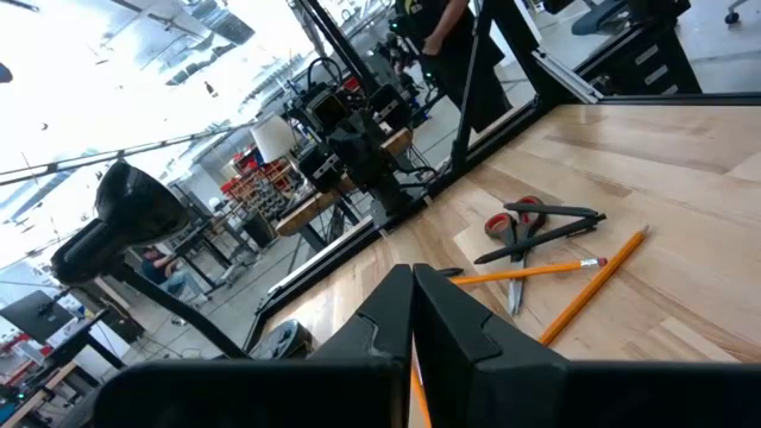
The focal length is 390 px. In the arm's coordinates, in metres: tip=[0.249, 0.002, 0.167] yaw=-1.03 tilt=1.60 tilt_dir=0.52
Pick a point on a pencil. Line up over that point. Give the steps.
Pencil: at (561, 321)
Going straight down, the gripper lands: below the picture
Error right in the picture ≈ 0.031 m
Error up in the picture ≈ 0.175 m
Picture right, in the arm's axes = (cos(yaw), sin(yaw)) = (cos(-1.03), sin(-1.03)) = (0.515, -0.857)
Picture up, in the arm's axes = (-sin(yaw), cos(yaw)) = (0.857, 0.515)
Move = error right × picture right + error up × picture up = 0.031 × (0.515, -0.857) + 0.175 × (0.857, 0.515) = (0.166, 0.064) m
Goal = tip + move = (0.249, 0.002) + (0.166, 0.064) = (0.415, 0.066) m
Length of the move = √(0.166² + 0.064²) = 0.178 m
Lined up to begin with (within 0.02 m)? 0.178 ≥ 0.02, so no
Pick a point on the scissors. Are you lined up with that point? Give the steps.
Scissors: at (511, 231)
Going straight down, the gripper lands: below the picture
Error right in the picture ≈ 0.049 m
Error up in the picture ≈ 0.339 m
Picture right, in the arm's axes = (cos(yaw), sin(yaw)) = (cos(-1.03), sin(-1.03)) = (0.515, -0.857)
Picture up, in the arm's axes = (-sin(yaw), cos(yaw)) = (0.857, 0.515)
Move = error right × picture right + error up × picture up = 0.049 × (0.515, -0.857) + 0.339 × (0.857, 0.515) = (0.316, 0.133) m
Goal = tip + move = (0.249, 0.002) + (0.316, 0.133) = (0.565, 0.135) m
Length of the move = √(0.316² + 0.133²) = 0.343 m
Lined up (within 0.02 m)? 0.343 ≥ 0.02, so no
